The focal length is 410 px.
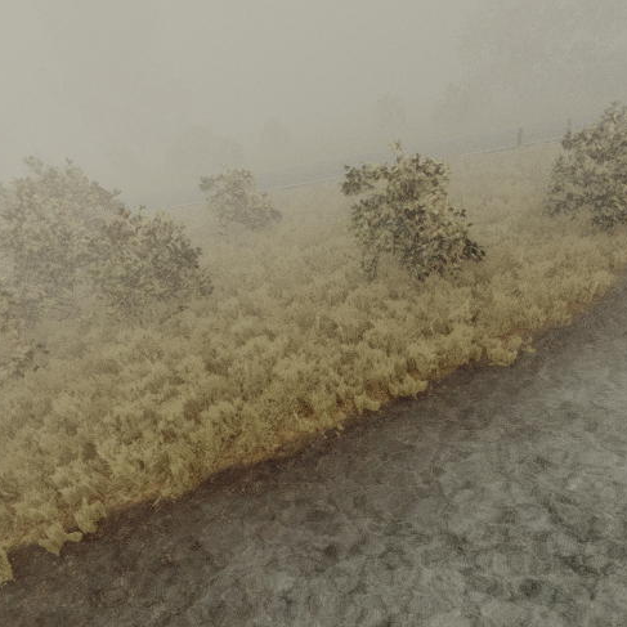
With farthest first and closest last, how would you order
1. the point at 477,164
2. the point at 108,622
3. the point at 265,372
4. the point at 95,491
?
the point at 477,164 > the point at 265,372 > the point at 95,491 > the point at 108,622

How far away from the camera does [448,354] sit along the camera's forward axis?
6.78 meters

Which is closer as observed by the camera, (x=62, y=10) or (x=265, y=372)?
(x=265, y=372)

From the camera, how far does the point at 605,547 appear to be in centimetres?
404

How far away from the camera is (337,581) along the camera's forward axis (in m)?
4.13

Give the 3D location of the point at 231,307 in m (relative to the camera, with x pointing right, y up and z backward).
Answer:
(-1.94, 0.12, -9.71)

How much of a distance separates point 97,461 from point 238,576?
2.76 metres

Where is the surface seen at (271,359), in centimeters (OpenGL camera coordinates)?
(-74, -82, -710)

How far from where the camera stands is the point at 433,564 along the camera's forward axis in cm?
414

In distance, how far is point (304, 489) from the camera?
5182 millimetres

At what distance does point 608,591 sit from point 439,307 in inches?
200

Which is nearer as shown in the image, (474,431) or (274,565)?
(274,565)

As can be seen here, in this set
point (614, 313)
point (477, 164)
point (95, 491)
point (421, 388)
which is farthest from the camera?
point (477, 164)

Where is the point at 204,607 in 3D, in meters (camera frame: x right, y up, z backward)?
(-1.14, -3.05, -4.09)

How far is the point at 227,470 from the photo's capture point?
5649 millimetres

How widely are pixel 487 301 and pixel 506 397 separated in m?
2.73

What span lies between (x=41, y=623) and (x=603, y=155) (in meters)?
13.6

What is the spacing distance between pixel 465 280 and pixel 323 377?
13.9ft

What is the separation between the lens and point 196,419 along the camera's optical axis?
6.76 metres

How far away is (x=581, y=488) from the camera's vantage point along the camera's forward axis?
15.2 feet

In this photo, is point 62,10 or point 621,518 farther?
point 62,10

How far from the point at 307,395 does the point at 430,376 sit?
6.82 feet
